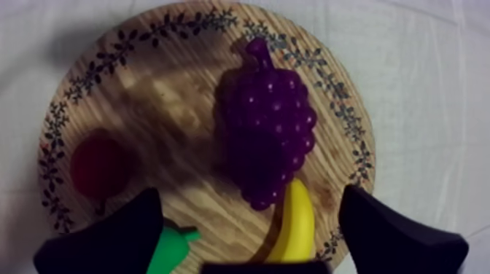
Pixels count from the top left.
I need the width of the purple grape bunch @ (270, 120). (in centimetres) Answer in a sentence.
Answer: The width across the purple grape bunch @ (270, 120) works out to 7.2 centimetres.
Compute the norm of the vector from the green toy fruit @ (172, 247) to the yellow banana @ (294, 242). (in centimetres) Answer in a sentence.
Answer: The distance separating the green toy fruit @ (172, 247) and the yellow banana @ (294, 242) is roughly 10.5 centimetres.
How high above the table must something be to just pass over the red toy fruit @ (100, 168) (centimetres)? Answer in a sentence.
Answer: Measured up from the table, the highest point of the red toy fruit @ (100, 168) is at 4.5 centimetres.
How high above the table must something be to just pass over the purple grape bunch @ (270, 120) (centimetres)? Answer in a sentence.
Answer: Measured up from the table, the highest point of the purple grape bunch @ (270, 120) is at 5.3 centimetres.
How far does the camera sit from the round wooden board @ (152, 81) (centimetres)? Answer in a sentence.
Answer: Looking through the camera, the round wooden board @ (152, 81) is about 22.2 centimetres away.
